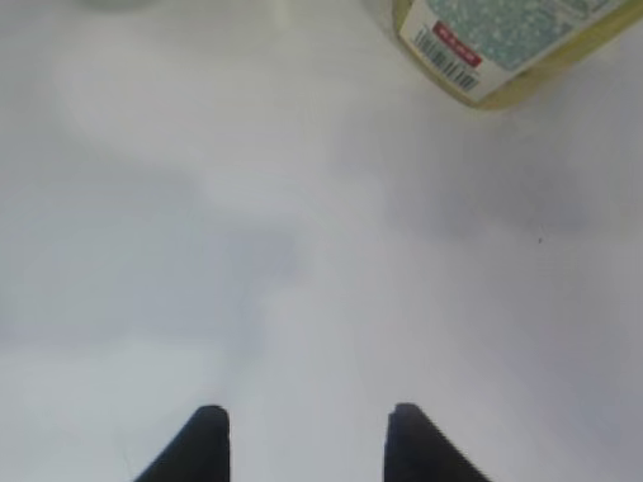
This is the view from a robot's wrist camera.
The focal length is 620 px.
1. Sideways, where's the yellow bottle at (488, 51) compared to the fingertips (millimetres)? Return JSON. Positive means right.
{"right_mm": 53}
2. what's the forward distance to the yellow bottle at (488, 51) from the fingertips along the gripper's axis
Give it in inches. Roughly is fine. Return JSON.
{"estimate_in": 4}
